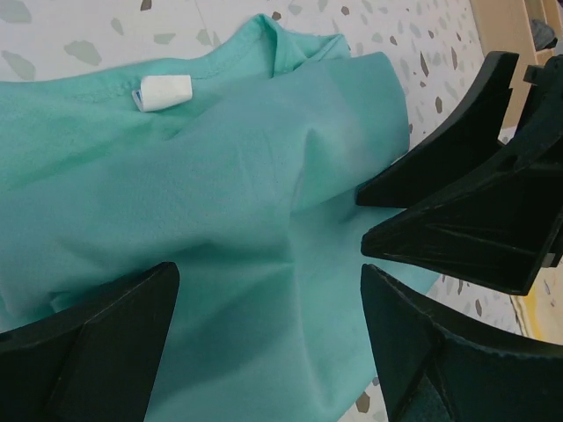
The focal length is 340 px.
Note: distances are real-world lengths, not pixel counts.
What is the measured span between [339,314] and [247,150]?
4.79 inches

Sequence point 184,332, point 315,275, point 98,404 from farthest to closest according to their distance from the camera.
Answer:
1. point 315,275
2. point 184,332
3. point 98,404

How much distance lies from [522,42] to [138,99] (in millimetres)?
466

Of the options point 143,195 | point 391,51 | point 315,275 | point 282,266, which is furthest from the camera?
point 391,51

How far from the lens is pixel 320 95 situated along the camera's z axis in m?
0.19

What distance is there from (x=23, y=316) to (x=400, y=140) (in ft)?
0.72

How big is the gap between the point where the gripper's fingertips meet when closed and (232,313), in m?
0.03

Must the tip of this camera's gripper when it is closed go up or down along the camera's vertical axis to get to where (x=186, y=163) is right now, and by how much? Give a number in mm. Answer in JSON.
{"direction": "up", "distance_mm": 44}

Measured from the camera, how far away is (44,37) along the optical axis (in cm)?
15.4

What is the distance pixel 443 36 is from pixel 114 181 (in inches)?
16.04

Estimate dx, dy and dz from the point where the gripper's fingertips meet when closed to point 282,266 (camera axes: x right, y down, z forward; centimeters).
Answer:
(0.6, 0.4, 3.6)

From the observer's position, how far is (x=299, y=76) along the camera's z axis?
0.632 ft

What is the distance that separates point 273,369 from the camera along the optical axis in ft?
0.54

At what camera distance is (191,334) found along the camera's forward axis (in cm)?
15.3

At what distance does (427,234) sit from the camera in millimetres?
171

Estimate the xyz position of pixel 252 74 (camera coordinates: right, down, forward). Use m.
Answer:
(-0.022, -0.091, 0.222)

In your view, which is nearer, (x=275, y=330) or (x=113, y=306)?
(x=113, y=306)

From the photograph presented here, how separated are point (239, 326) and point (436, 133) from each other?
0.532 feet

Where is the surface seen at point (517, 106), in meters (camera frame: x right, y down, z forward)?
(0.301, -0.140, 0.443)

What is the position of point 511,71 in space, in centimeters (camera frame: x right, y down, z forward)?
(12.6, -8.0, 19.1)

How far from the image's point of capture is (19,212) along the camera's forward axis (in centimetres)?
10.9

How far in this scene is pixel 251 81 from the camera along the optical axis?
0.22 m

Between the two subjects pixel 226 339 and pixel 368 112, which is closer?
pixel 226 339

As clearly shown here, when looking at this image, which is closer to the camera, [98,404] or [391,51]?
[98,404]

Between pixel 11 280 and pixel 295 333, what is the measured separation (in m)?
0.12

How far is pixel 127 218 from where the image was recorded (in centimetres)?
11.8

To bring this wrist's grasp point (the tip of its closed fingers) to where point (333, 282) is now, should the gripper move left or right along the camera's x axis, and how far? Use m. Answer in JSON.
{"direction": "right", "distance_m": 0.037}
